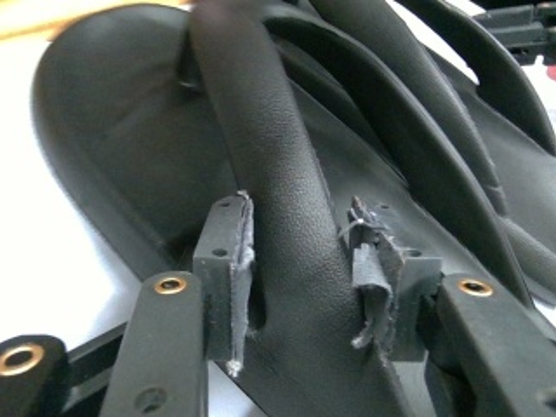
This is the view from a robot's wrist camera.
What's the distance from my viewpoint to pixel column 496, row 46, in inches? Somewhere near 8.1 in.
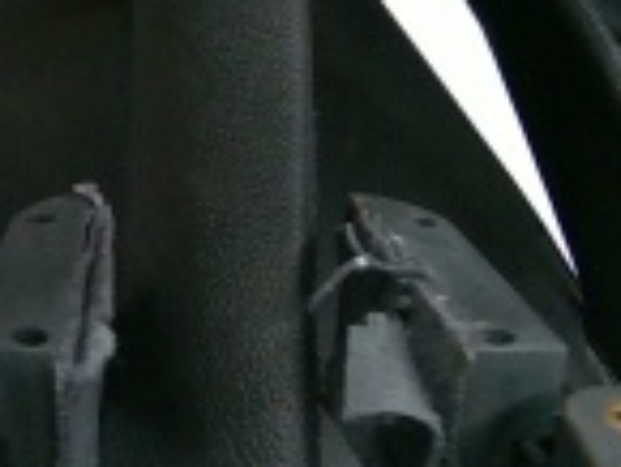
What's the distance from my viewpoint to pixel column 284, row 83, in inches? Somewhere near 4.3 in.
